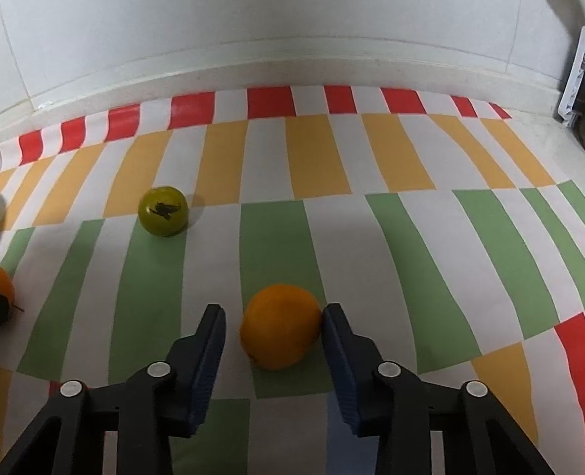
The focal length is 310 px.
(1) distance from camera to pixel 112,374? In cm, please. Digits only.
Solution: 11.5
(2) For this image, determine the depth of pixel 407,132. In cm, please. Digits only.
Solution: 24.3
(3) camera to pixel 31,174 distance pls
In cm, please. Digits only.
Solution: 22.6
